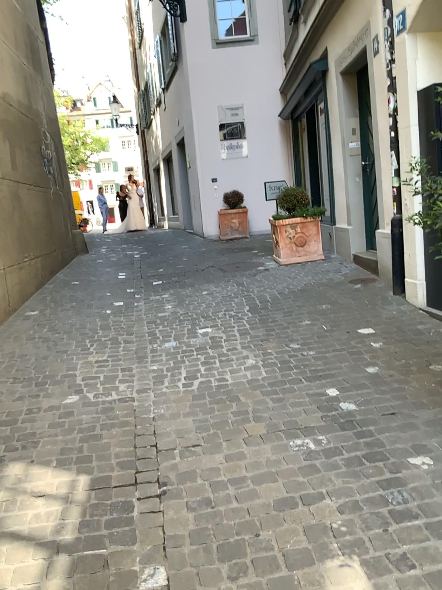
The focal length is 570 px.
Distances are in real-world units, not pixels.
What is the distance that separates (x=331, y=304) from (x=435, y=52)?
84.9 inches

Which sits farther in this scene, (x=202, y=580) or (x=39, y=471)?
(x=39, y=471)

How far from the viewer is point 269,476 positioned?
2471 millimetres

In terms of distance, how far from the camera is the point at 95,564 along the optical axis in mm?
2032

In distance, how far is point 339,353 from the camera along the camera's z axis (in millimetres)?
3820

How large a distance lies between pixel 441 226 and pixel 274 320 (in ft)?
7.86

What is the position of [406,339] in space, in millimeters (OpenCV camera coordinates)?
(1267, 304, 3929)

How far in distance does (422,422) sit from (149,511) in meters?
1.36

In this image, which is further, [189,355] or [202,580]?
[189,355]

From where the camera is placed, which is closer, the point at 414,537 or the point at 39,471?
the point at 414,537

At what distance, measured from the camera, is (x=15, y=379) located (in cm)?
383

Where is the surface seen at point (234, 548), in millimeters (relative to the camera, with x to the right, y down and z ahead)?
(49, 904, 2058)

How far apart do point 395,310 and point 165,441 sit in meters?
2.51

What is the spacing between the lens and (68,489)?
8.18 feet

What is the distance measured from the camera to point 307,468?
250cm

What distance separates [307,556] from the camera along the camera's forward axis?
6.48 ft

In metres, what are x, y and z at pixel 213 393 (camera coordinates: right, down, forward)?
(-0.04, 0.58, 3.39)

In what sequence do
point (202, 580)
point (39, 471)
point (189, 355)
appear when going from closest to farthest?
point (202, 580)
point (39, 471)
point (189, 355)

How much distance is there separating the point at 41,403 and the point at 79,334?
4.76 ft

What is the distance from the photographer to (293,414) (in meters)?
3.01

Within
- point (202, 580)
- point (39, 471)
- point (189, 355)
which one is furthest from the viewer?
point (189, 355)

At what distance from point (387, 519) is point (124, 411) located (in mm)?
1631

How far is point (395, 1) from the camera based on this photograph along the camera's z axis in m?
4.40
